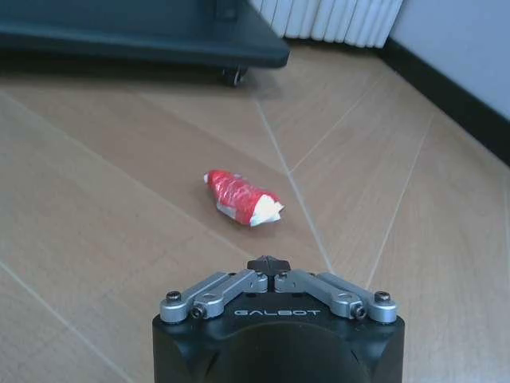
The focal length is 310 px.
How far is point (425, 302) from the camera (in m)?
0.329
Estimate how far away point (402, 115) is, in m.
0.671
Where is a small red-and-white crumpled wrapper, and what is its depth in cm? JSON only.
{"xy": [242, 198], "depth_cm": 32.9}
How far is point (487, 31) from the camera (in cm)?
67.4
